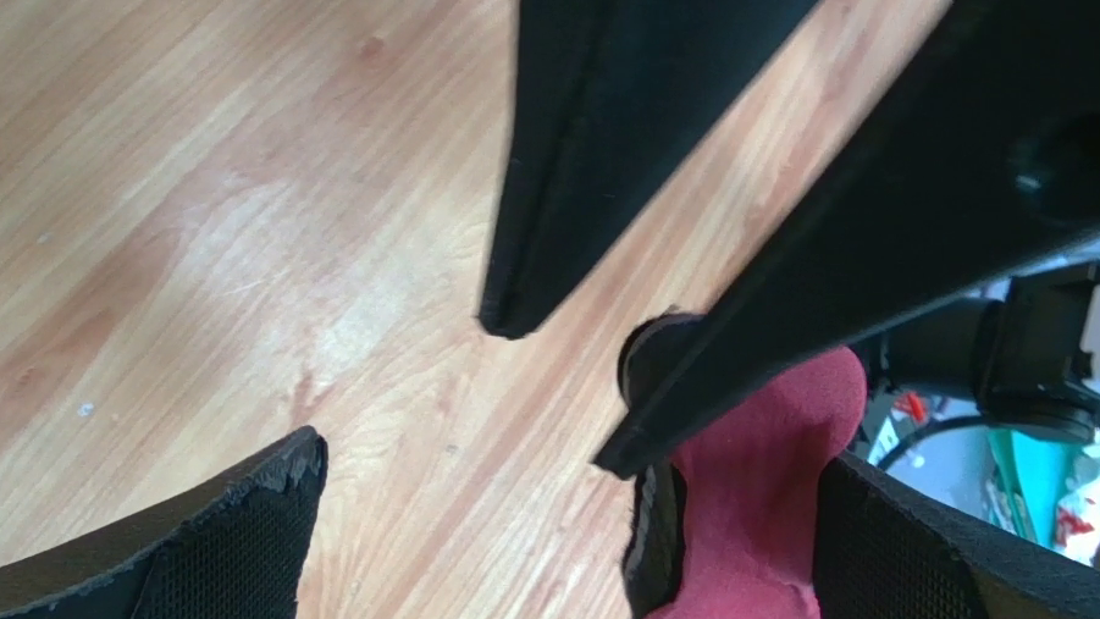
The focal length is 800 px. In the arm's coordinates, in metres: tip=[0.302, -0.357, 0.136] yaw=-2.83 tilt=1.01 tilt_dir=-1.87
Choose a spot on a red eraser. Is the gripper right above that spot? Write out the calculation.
Red eraser: at (752, 508)
Spot straight below the gripper: (558, 450)
Gap right in the image ≈ 0.013 m
Gap up in the image ≈ -0.005 m
Image right, in the arm's axes = (cos(yaw), sin(yaw)) = (cos(-2.83), sin(-2.83)) = (-0.952, -0.307)
Image up, in the arm's axes = (-sin(yaw), cos(yaw)) = (0.307, -0.952)
Move = gap right × image right + gap up × image up = 0.013 × (-0.952, -0.307) + (-0.005) × (0.307, -0.952) = (-0.014, 0.001) m
New position = tip + move = (0.302, -0.357) + (-0.014, 0.001) = (0.288, -0.356) m
Length of the move = √((-0.014)² + 0.001²) = 0.014 m
Lined up (within 0.02 m)? 0.014 < 0.02, so yes
